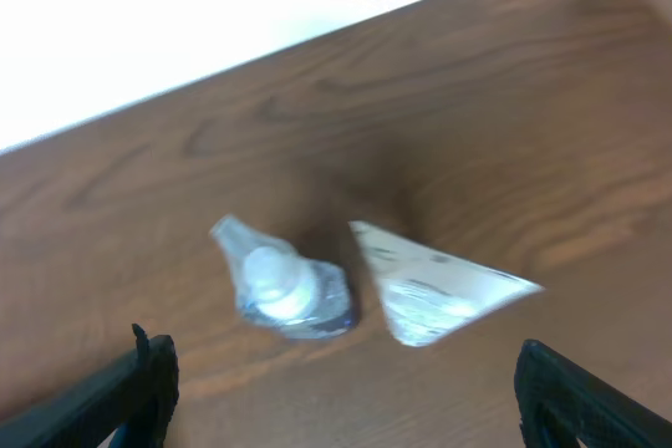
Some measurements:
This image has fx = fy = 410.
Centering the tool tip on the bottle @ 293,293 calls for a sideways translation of 0.03 m to the left.
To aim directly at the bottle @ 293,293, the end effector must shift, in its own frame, down.
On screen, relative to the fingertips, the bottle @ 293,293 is higher.
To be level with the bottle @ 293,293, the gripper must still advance 0.12 m.
